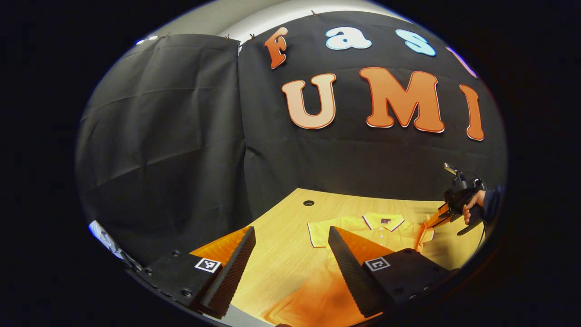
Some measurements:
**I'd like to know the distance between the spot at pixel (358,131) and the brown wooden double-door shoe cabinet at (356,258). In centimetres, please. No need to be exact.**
No brown wooden double-door shoe cabinet visible.

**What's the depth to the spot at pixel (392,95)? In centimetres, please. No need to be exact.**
42 centimeters.

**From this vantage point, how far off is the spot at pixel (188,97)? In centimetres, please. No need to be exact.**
53 centimeters.

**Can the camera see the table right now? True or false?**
True.

